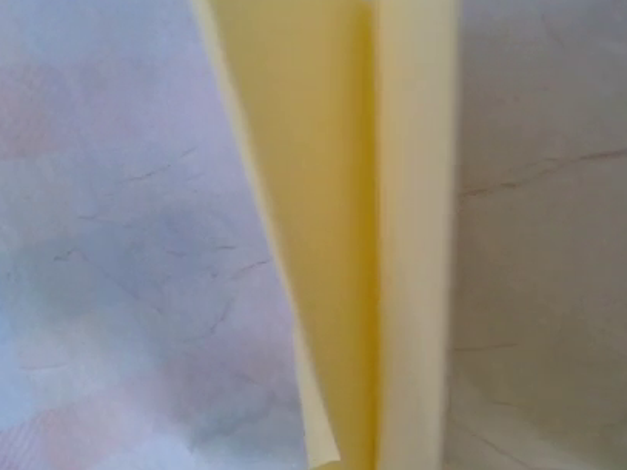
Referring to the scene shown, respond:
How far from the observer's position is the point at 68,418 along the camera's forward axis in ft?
0.98

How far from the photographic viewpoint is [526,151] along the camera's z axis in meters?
0.09

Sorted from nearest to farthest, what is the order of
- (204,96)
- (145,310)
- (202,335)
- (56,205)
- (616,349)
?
(616,349), (204,96), (202,335), (145,310), (56,205)

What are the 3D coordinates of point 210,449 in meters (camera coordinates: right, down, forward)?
(-0.033, 0.070, 0.196)

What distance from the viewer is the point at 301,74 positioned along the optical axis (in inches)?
3.55

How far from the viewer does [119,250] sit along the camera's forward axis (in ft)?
0.67

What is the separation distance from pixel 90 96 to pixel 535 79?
14.4cm

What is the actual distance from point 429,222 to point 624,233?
0.03 metres

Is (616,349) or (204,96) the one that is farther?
(204,96)

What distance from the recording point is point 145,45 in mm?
159

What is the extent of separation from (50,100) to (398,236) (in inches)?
6.42

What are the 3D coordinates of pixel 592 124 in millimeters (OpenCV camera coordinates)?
(38, -15, 81)

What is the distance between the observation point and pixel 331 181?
9.0 centimetres

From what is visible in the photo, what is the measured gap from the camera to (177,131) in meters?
0.16

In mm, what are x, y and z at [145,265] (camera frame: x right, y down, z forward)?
(-52, 10, 193)

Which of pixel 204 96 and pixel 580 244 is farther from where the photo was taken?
pixel 204 96

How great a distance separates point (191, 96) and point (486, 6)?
82 millimetres

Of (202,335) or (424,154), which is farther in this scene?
(202,335)

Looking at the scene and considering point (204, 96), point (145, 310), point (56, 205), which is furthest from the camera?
point (56, 205)

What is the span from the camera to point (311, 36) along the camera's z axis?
0.300ft

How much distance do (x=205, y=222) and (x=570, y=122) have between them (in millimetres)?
101

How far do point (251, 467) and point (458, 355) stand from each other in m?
0.10

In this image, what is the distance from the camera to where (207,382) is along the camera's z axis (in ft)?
0.60
